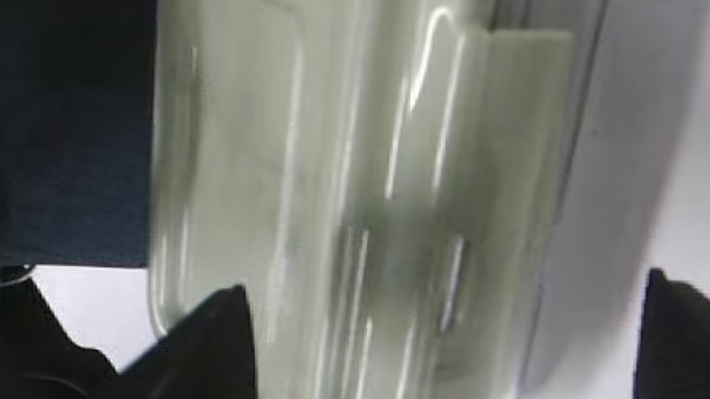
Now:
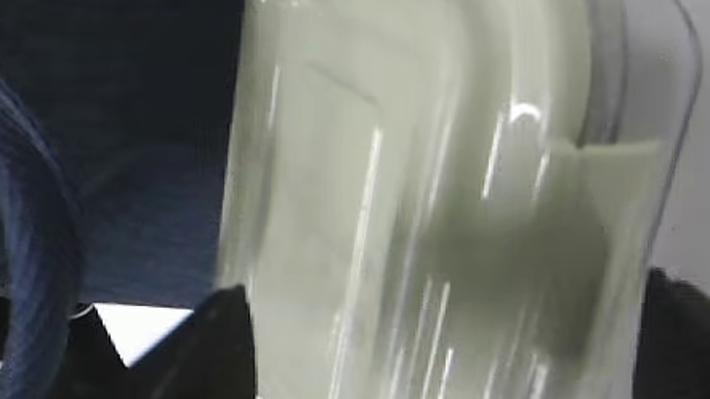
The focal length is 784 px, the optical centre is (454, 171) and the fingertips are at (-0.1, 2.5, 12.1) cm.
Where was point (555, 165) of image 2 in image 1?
[467, 49]
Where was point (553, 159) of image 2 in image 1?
[466, 44]
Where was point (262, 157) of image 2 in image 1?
[188, 87]
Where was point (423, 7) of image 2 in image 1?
out of view
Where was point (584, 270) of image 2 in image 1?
[504, 154]
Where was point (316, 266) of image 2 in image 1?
[249, 187]
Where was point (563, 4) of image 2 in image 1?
out of view
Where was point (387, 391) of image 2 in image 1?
[323, 299]
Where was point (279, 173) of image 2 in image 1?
[207, 99]
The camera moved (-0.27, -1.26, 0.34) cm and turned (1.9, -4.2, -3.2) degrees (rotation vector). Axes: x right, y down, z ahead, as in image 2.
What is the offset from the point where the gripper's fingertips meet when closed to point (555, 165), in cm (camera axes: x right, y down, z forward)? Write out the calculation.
In image 1: (467, 49)
Lens distortion: small
With the camera's turn undone = (467, 49) rotated by (-1.9, 4.2, 3.2) degrees = (531, 78)
Parallax in y = 78 - 165 = -87 px
Pixels from centre = 78 - 171 = -93 px
Depth = (focal length * move down - pixels from centre * move ahead) / parallax = (784 * (-1.26) - (-93) * 0.34) / (-87) = (-987.84 - (-31.62)) / (-87) = -956.22 / (-87) = 11.0 cm
Right of the camera = (x - centre x) * depth / focal length = (555 - 454) * 11.0 / 784 = 1.4 cm
Down from the camera = (y - centre y) * depth / focal length = (165 - 171) * 11.0 / 784 = -0.1 cm
From the fingertips = (right, down, depth) - fingertips = (1.4, -0.1, 11.0) - (-0.1, 2.5, 12.1) = (1.5, -2.6, -1.1) cm
Would closing now pinch that exact spot? no
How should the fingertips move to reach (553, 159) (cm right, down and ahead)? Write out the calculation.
In image 1: (466, 44)
Lens distortion: small
With the camera's turn undone = (466, 44) rotated by (-1.9, 4.2, 3.2) degrees = (530, 73)
Parallax in y = 73 - 159 = -86 px
Pixels from centre = 73 - 171 = -98 px
Depth = (focal length * move down - pixels from centre * move ahead) / parallax = (784 * (-1.26) - (-98) * 0.34) / (-86) = (-987.84 - (-33.32)) / (-86) = -954.52 / (-86) = 11.1 cm
Right of the camera = (x - centre x) * depth / focal length = (553 - 454) * 11.1 / 784 = 1.4 cm
Down from the camera = (y - centre y) * depth / focal length = (159 - 171) * 11.1 / 784 = -0.2 cm
From the fingertips = (right, down, depth) - fingertips = (1.4, -0.2, 11.1) - (-0.1, 2.5, 12.1) = (1.5, -2.7, -1.0) cm
Would closing now pinch that exact spot? no
